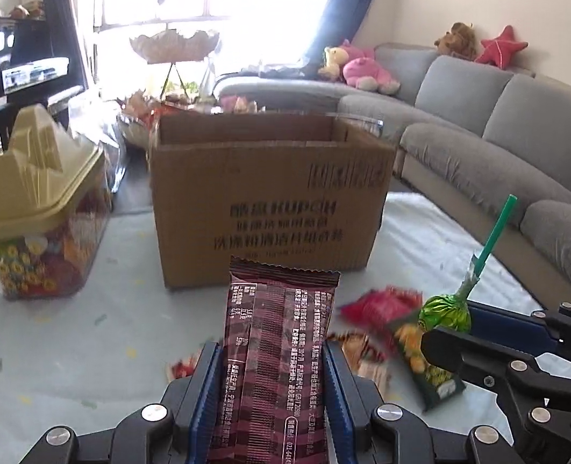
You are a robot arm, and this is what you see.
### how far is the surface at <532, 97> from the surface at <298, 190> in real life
1.72 m

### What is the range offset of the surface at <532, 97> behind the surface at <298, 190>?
0.95 m

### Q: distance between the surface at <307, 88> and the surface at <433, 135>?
0.96 m

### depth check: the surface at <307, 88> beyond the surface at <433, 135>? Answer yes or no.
Yes

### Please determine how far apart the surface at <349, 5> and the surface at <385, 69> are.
0.72 m

